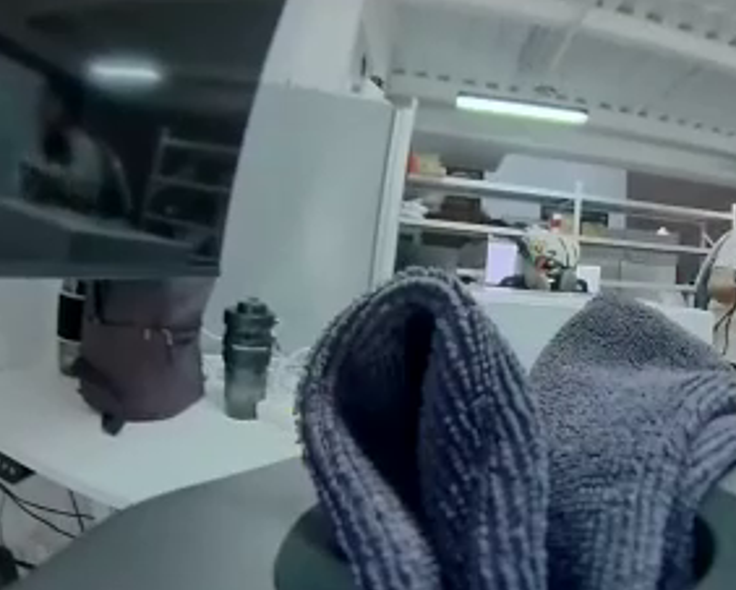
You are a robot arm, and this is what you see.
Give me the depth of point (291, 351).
112.2 centimetres.
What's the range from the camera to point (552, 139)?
374.5 centimetres.
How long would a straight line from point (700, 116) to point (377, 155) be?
419.2 centimetres.
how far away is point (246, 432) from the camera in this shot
68.6 centimetres.
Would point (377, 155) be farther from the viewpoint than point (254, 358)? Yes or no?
Yes.
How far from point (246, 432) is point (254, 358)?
11.9 centimetres.
